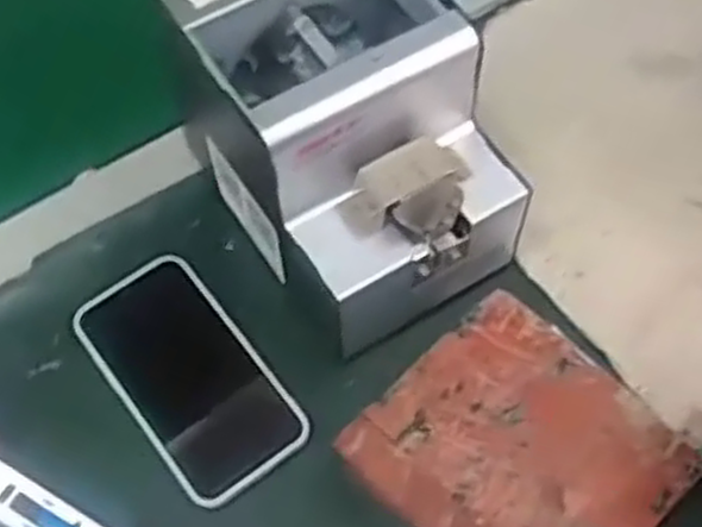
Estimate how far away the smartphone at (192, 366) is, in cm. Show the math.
Edge pixels: (121, 279), (262, 479)
Real size across the view ~ 13.8 cm
Size in the image = sqrt((262 - 121)**2 + (479 - 279)**2) = 245 px
Focal length ~ 930 px
Depth = focal length * real size / size in the image = 930 * 13.8 / 245 = 52.4 cm
